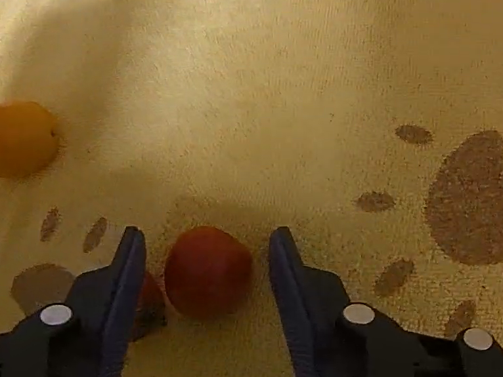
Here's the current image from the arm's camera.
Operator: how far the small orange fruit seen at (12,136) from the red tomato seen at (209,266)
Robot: 10.2 cm
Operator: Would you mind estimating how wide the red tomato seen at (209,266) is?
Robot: 2.6 cm
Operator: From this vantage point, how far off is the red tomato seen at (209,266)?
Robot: 11.1 cm
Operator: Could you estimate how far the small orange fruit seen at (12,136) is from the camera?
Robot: 15.8 cm
